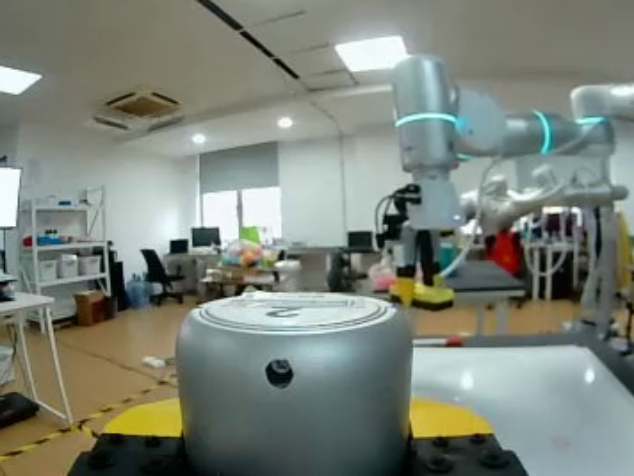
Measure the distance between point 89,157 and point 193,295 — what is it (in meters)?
2.528

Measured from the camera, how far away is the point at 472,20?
2482mm

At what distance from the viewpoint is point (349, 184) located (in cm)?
505.8

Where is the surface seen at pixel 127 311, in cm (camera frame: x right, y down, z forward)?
(-256.7, 99.4, 460.0)

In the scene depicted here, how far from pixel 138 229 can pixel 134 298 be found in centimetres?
104.2

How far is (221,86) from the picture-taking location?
3.716m

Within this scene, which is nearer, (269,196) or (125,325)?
(125,325)

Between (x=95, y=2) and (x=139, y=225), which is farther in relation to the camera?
(x=139, y=225)

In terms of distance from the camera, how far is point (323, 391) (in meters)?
0.065

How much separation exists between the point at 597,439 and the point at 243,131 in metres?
5.191

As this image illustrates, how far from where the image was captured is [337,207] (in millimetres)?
5111

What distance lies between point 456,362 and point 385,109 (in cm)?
435.6

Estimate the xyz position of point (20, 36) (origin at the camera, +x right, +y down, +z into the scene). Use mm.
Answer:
(-2214, -1531, 1869)

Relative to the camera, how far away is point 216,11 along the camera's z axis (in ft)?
7.408

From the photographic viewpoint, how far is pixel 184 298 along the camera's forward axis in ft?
17.819

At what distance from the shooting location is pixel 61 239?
3750mm

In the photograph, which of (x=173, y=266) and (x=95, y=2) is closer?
(x=95, y=2)

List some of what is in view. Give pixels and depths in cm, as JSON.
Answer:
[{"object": "held inspection probe", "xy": [291, 421], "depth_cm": 6.4}]
